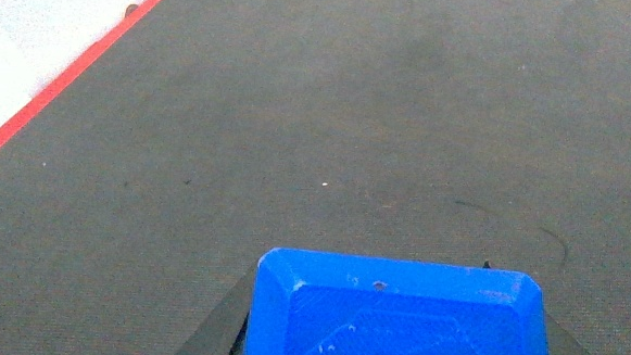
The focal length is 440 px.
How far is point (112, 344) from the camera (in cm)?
31.8
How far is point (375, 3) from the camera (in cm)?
75.5
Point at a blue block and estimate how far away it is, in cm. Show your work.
Position in the image: (395, 327)
Opposite edges: (248, 330), (545, 330)
Span in pixels = 545 - 248 = 297 px
Physical span ≈ 4.7 cm
Depth = focal length × physical span / span in pixels = 440 × 4.7 / 297 = 7.0 cm
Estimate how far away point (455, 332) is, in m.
0.07
